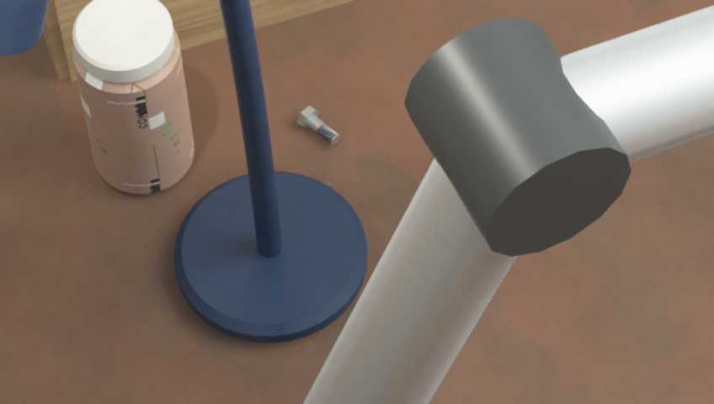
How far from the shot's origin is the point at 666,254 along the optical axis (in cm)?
128.8

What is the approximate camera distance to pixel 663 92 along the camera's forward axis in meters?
0.896

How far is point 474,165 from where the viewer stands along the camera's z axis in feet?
2.868

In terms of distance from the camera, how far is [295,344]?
126.1 cm

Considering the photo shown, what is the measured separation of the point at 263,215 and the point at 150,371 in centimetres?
11.1

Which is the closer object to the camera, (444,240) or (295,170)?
(444,240)

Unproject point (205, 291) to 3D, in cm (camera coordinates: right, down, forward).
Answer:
(-8.6, 5.1, 126.0)

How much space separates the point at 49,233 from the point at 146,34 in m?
0.152

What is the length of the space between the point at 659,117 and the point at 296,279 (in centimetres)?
40.4

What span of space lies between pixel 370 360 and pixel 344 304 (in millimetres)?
283

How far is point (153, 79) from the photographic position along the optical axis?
48.33 inches

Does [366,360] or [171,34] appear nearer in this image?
[366,360]

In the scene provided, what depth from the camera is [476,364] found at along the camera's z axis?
125.2 cm

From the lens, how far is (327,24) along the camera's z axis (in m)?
1.383

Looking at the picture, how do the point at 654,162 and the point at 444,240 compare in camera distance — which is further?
the point at 654,162

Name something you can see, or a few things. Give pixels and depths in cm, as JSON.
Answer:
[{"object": "jar", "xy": [133, 93], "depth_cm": 122.7}]

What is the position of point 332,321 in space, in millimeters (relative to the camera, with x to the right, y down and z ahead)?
(-14, 67, 1261)

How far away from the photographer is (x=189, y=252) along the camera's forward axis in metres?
1.274
